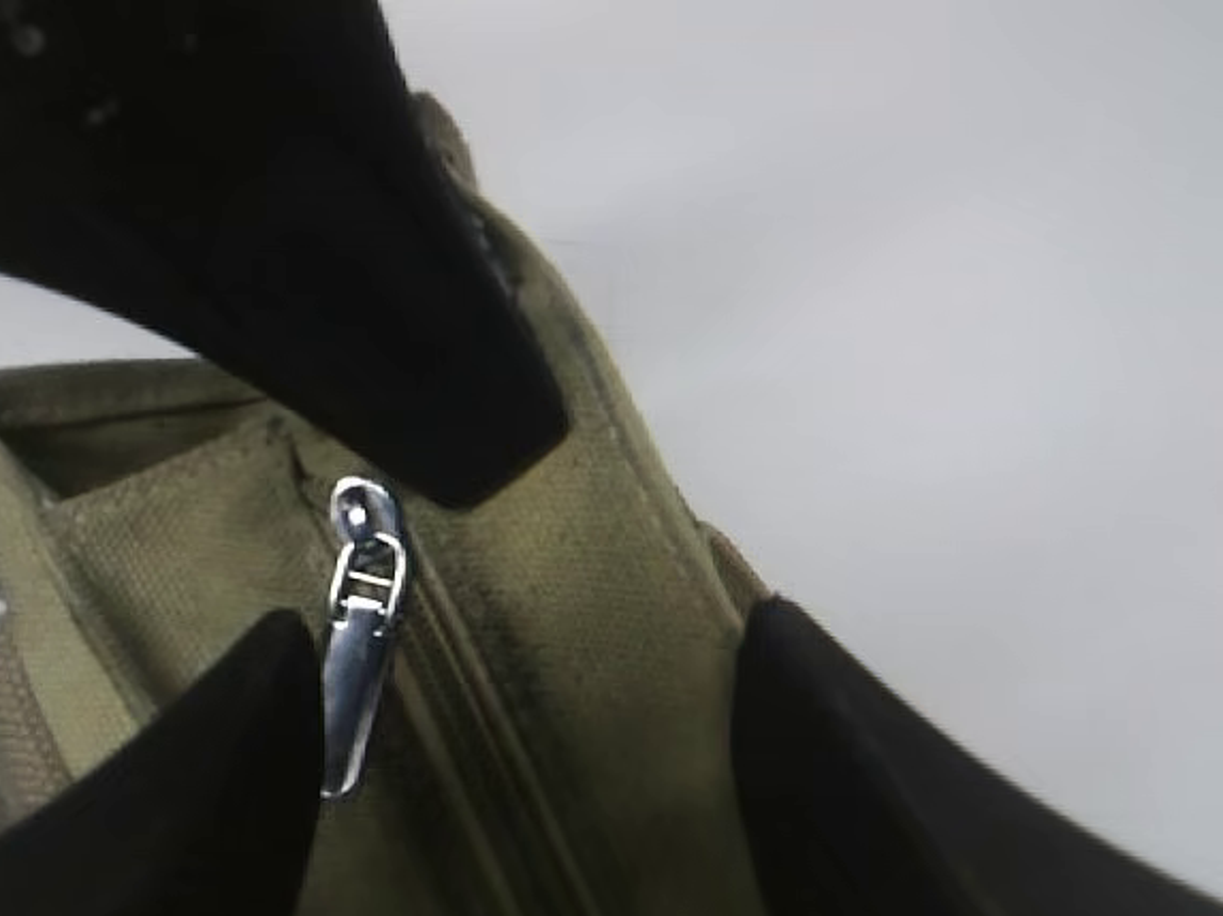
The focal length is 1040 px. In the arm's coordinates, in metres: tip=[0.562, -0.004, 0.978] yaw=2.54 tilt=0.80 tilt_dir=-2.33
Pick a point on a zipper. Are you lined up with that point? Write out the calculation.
Zipper: pixel (485, 750)
Where the gripper would land, going straight down: (506, 719)
Offset right in the image ≈ -0.002 m
Offset up in the image ≈ -0.004 m
Image right, in the arm's axes = (cos(yaw), sin(yaw)) = (cos(2.54), sin(2.54)) = (-0.824, 0.566)
Image up, in the arm's axes = (-sin(yaw), cos(yaw)) = (-0.566, -0.824)
Move = offset right × image right + offset up × image up = -0.002 × (-0.824, 0.566) + (-0.004) × (-0.566, -0.824) = (0.004, 0.002) m
Target = tip + move = (0.562, -0.004) + (0.004, 0.002) = (0.566, -0.002) m
Distance to move = √(0.004² + 0.002²) = 0.004 m
Lined up (within 0.02 m)? 0.004 < 0.02, so yes
